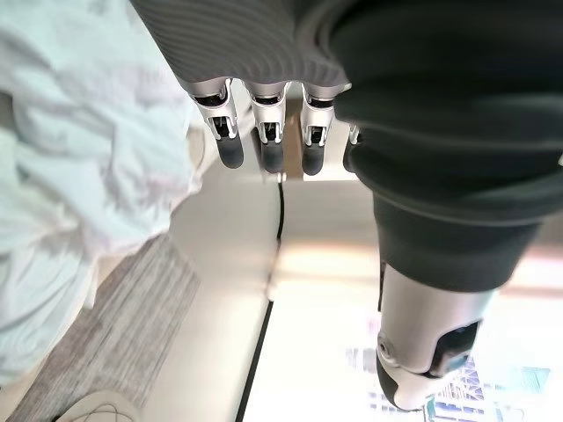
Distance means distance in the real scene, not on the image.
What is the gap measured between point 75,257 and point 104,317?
68.0 centimetres

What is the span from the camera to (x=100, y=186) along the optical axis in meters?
0.279

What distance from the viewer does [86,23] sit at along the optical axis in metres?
0.249

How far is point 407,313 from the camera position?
0.068 metres

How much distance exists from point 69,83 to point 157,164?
102 mm

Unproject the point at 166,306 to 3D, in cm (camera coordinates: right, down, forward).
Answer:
(-48.6, 32.2, 110.5)

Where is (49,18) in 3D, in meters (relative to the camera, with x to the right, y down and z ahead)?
(-0.203, -0.179, 0.230)

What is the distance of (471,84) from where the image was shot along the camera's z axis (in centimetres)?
4.2

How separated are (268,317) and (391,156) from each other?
236.1 cm

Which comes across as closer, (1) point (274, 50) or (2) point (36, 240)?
(1) point (274, 50)

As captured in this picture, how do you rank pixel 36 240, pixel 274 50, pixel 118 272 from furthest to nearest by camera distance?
pixel 118 272 → pixel 36 240 → pixel 274 50

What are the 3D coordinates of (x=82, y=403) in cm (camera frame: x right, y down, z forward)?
(-58.1, 50.3, 77.1)

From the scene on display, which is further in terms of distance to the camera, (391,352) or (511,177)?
(391,352)

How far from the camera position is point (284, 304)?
2341 mm

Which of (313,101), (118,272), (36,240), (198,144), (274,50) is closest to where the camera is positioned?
(274,50)

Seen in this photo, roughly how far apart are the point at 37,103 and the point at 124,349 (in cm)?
90.8

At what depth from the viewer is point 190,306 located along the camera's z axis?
4.151ft

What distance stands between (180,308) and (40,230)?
1057 mm

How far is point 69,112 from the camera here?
248 mm

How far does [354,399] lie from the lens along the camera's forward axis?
5.829ft

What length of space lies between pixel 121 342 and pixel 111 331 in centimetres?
6.5

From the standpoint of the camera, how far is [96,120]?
0.262m

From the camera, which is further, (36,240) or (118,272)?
(118,272)
